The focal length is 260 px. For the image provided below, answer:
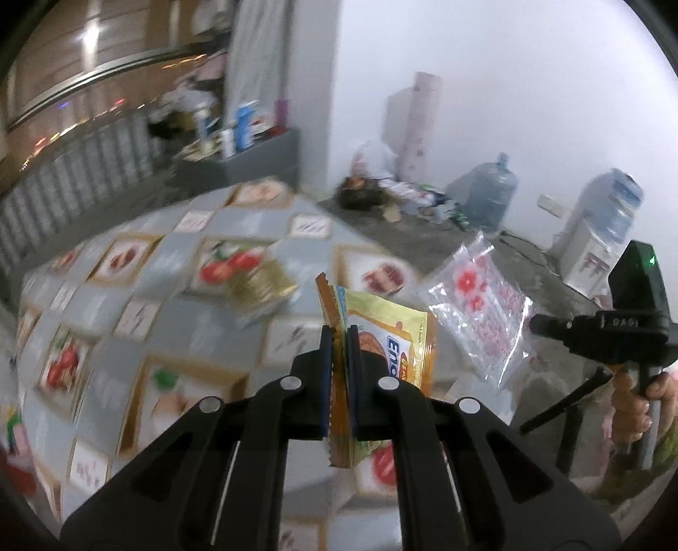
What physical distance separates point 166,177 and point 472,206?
2.211m

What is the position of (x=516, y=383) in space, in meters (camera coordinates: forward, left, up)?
(0.229, -0.202, -0.131)

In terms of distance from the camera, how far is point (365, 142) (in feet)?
4.863

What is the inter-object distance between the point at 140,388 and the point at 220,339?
0.369ft

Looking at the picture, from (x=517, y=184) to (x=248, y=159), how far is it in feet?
4.483

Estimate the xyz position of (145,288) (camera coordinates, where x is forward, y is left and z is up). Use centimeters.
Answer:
(28.4, 26.9, -2.6)

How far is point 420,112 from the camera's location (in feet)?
4.051

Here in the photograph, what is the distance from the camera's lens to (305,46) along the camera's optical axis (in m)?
0.968

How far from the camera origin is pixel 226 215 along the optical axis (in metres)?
0.415

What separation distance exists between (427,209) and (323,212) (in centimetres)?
105.8

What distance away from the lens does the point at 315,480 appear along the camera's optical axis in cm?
16.0

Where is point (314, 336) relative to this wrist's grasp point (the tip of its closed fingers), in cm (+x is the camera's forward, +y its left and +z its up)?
(13.7, 2.7, -3.5)

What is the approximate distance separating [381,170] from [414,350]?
151.9 cm

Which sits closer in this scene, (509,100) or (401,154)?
(509,100)

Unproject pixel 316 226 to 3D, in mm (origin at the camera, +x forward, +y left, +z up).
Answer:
(414, 39, 70)

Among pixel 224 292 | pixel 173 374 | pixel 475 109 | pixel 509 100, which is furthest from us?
pixel 475 109

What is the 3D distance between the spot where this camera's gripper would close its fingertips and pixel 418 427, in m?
0.075

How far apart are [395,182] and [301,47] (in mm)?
959

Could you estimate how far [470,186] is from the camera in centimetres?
143.2

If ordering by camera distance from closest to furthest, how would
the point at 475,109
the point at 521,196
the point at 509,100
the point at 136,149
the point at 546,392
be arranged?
the point at 546,392, the point at 509,100, the point at 475,109, the point at 521,196, the point at 136,149

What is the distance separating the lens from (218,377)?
0.717ft

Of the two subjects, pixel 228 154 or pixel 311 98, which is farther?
pixel 311 98

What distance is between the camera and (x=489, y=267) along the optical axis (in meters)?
0.201

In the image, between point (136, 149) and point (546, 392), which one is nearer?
point (546, 392)

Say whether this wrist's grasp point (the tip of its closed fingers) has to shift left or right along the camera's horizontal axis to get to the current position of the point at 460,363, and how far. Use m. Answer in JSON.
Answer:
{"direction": "right", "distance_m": 0.130}

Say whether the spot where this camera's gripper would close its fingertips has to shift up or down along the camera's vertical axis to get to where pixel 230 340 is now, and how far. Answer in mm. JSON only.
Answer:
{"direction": "down", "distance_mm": 40}

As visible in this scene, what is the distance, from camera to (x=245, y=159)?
2.951 ft
